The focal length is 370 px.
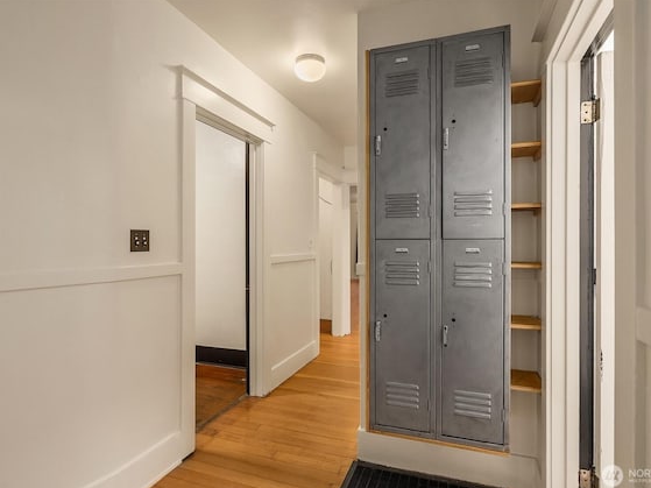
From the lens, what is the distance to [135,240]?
1874 mm

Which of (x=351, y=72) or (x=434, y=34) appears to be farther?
(x=351, y=72)

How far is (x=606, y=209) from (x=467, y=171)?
23.3 inches

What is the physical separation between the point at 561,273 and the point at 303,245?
2476 mm

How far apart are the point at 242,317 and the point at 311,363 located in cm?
85

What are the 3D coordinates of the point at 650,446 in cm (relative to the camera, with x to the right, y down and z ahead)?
(63, 39, 71)

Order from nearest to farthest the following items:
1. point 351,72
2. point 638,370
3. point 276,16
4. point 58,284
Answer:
point 638,370 → point 58,284 → point 276,16 → point 351,72

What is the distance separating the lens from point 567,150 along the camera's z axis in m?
1.61

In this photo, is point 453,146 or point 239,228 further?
point 239,228

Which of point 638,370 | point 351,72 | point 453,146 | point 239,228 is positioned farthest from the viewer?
point 239,228

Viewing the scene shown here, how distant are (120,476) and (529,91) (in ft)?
8.75

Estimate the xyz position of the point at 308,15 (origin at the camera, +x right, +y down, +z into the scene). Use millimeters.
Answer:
(-100, -1323, 2172)

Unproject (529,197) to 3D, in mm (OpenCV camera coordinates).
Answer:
(1054, -240, 1904)

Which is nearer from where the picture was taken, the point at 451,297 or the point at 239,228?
the point at 451,297

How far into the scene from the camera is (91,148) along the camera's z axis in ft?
5.46

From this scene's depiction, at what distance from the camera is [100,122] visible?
170 cm

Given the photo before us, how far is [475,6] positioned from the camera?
76.9 inches

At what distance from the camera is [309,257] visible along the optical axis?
384 centimetres

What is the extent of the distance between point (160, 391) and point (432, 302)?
1528mm

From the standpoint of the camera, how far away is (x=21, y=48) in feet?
4.65

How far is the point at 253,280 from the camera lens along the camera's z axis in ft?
9.97

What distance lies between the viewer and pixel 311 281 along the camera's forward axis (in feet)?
12.9

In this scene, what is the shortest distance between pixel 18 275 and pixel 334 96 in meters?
2.66
